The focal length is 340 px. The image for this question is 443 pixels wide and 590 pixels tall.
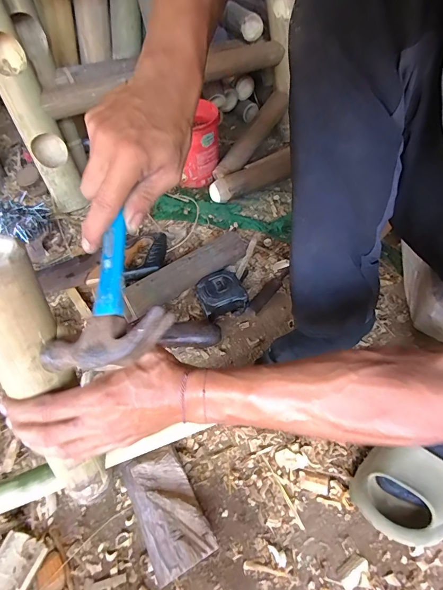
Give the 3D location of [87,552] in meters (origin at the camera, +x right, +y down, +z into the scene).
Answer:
(-0.162, 0.312, 0.410)

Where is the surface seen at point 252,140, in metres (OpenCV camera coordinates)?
(0.077, -0.382, 0.838)

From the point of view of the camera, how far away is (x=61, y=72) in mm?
722

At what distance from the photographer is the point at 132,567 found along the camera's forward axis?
1.310 ft

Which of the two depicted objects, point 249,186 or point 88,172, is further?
point 249,186

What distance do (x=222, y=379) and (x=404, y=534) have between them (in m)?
0.303

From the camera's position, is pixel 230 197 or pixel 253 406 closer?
pixel 253 406

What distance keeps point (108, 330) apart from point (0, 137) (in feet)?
3.630

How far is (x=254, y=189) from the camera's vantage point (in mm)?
809

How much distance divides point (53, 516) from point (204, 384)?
321 millimetres

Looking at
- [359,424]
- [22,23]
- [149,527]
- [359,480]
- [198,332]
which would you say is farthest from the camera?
[22,23]

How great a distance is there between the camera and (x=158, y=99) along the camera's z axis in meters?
0.266

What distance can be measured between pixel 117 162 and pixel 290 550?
0.456 metres

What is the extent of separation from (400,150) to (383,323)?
1.164 feet

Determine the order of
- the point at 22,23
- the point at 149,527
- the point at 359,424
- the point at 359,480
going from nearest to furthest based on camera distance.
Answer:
the point at 359,424 → the point at 149,527 → the point at 359,480 → the point at 22,23

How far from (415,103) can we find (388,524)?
1.444 ft

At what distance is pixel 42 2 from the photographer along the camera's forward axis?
69.0cm

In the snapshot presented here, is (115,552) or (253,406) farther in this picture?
(115,552)

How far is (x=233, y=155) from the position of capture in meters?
0.819

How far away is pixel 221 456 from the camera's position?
0.474 metres

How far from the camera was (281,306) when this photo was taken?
2.049ft

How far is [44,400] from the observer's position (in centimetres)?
26.9

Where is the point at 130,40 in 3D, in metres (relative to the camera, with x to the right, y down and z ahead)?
(-0.224, -0.629, 0.837)
